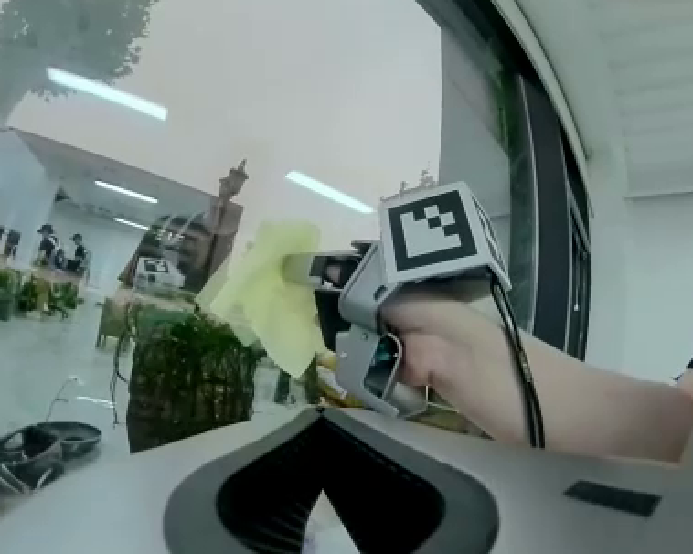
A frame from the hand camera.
How do the spot at <564, 326> and the spot at <260, 147> compare, which is closer to the camera?
1. the spot at <564, 326> 2. the spot at <260, 147>
2.
Say which is more distant from the camera: the spot at <379, 388> or the spot at <551, 167>.
1. the spot at <551, 167> 2. the spot at <379, 388>
1.
Can you tell if the spot at <253, 167> is closer to the camera than the spot at <437, 351>?
1. No 2. Yes
1.
Estimate the distance that separates the spot at <260, 147> and the spot at <379, 388>.
1. 52.3 centimetres 2. 101.7 centimetres 3. 26.9 centimetres
1.
Please estimate how far the spot at <147, 209> lies from the spot at <253, 167>.
1. 10.3 centimetres 2. 22.2 centimetres 3. 47.8 centimetres 4. 103.0 centimetres
2.
Estimate the camera's range to the spot at <147, 209>.
1. 40.1 centimetres 2. 64.2 centimetres 3. 15.6 centimetres 4. 25.0 centimetres
1.
If you measured straight from the spot at <551, 167> to the spot at <564, 326> with a ruler, what would you get?
1. 63.5 centimetres 2. 37.4 centimetres
1.
